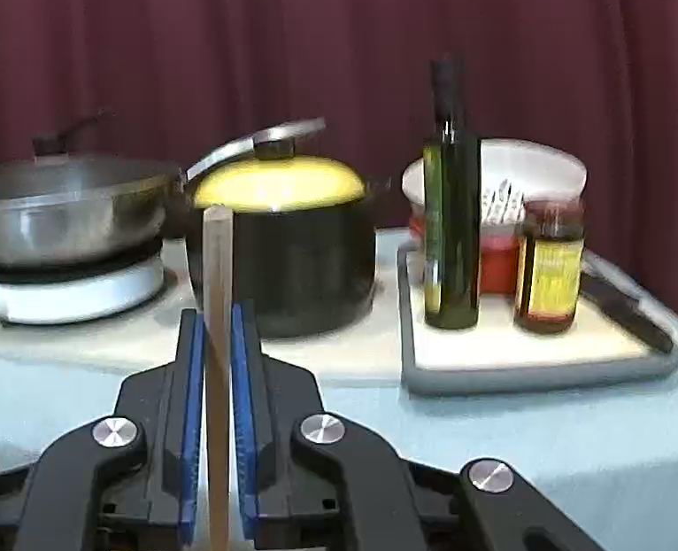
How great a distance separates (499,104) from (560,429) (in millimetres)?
578

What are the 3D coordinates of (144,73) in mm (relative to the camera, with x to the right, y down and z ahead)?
(-343, -360, 879)

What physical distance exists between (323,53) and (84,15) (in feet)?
1.54

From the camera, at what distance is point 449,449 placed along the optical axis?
43.7cm

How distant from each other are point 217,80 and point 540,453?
779mm

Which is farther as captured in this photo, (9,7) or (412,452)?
(9,7)

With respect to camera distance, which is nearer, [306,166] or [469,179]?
[469,179]

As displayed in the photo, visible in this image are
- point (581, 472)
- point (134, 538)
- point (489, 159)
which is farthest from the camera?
point (489, 159)

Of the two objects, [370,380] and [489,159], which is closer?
[370,380]

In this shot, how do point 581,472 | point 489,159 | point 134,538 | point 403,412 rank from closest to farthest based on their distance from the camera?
point 134,538, point 581,472, point 403,412, point 489,159

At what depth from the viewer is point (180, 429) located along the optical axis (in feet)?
0.28

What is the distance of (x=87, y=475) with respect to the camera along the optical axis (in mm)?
68

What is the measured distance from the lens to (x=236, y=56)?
0.89 metres

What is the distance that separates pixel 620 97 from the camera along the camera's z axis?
2.583 ft

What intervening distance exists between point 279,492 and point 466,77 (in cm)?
85.8

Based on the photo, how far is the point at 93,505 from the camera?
2.51 inches

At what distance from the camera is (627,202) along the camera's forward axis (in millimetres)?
837

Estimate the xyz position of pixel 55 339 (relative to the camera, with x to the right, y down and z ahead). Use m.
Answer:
(-0.319, 0.083, 0.560)

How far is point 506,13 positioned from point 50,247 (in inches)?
29.83

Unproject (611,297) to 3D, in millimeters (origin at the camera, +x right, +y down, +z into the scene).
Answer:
(326, 36, 589)

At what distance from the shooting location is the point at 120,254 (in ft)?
1.95

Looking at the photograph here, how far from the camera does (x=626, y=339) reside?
49.3 cm

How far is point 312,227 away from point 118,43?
0.61 m
